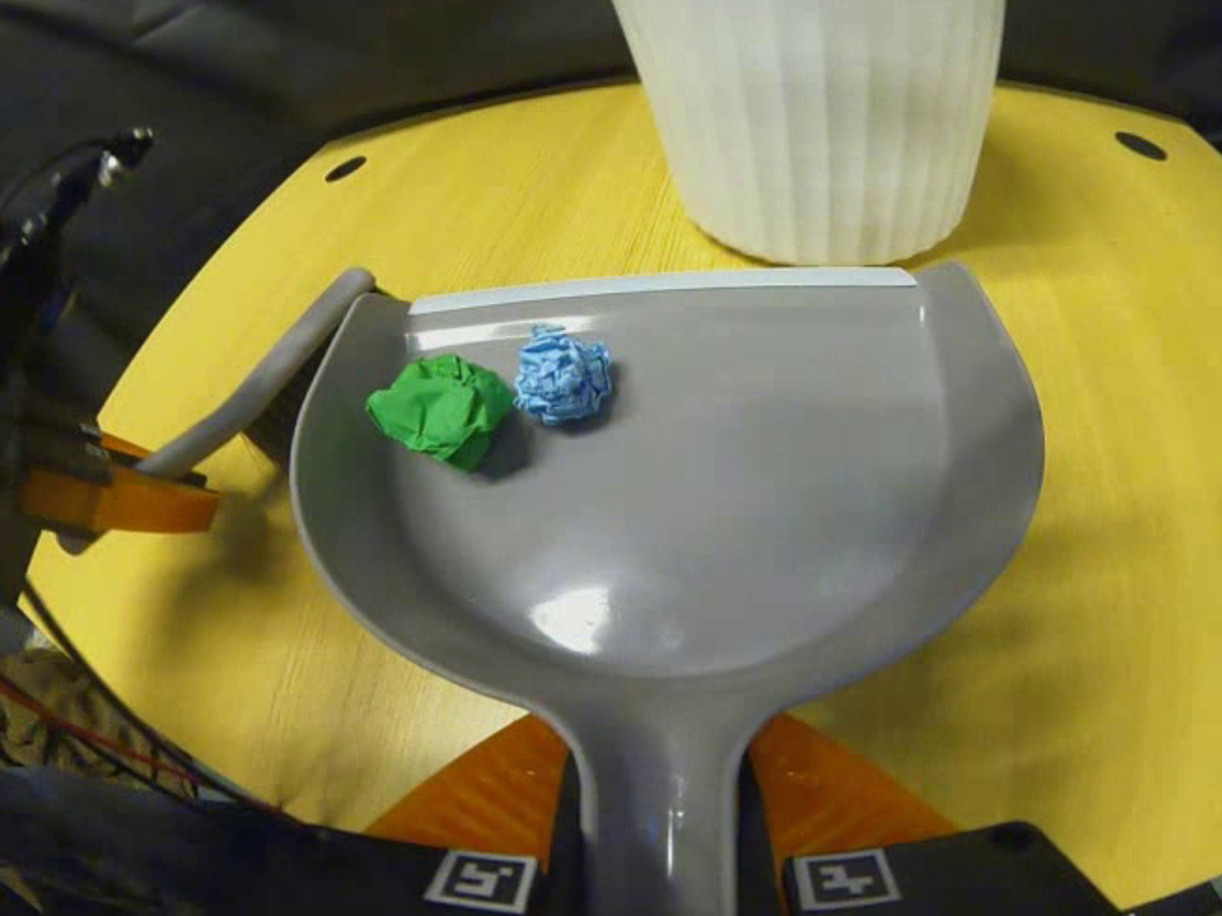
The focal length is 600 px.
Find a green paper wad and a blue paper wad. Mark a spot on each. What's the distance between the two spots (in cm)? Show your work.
Green paper wad: at (443, 409), depth ≈ 17.0 cm
Blue paper wad: at (564, 377), depth ≈ 17.1 cm
Offset in the image plane ≈ 3.8 cm
Depth offset = 17.1 - 17.0 = 0.1 cm
Distance = √(offset in the image plane² + depth offset²) = √(3.8² + 0.1²) = 3.8 cm
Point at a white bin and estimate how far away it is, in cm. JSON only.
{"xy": [808, 68], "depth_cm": 16.7}
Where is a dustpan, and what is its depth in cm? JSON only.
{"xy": [693, 497], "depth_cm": 16.4}
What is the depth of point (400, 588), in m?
0.141
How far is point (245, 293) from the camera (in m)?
0.405
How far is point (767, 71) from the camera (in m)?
0.174
